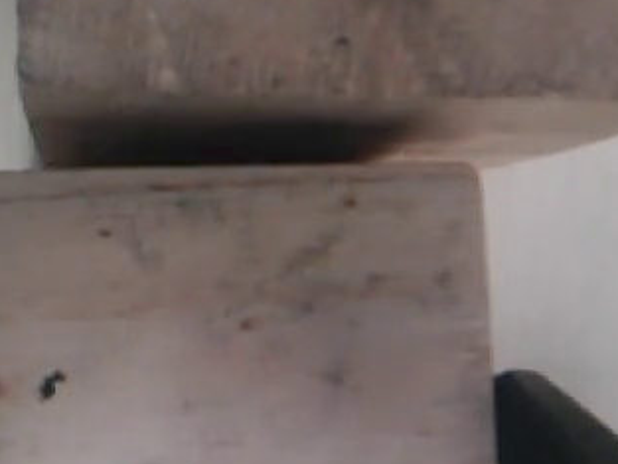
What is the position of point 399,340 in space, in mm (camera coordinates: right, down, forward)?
(9, 11, 99)

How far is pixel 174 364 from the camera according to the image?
0.09 m

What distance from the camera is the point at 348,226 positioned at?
0.10 m

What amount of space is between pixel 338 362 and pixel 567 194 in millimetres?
111

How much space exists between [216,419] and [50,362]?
17 millimetres

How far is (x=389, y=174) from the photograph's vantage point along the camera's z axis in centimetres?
9.9

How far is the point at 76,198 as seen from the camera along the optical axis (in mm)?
93

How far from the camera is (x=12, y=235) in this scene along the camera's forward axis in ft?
0.30

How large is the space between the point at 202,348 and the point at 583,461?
0.04m

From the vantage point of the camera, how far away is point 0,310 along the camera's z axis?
0.09m

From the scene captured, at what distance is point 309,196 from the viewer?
9.7 cm

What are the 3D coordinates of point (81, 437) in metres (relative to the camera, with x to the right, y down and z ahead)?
(-0.022, 0.020, 0.093)

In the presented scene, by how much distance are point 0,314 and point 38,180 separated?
0.044ft

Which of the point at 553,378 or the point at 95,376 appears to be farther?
the point at 553,378

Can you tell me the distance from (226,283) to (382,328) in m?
0.02

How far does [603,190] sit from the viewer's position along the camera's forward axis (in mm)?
197

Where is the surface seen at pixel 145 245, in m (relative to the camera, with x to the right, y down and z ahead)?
(-0.016, 0.001, 0.094)

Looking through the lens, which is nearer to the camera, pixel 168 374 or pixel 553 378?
pixel 168 374

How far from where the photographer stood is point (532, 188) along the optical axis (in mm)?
194

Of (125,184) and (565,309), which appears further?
(565,309)
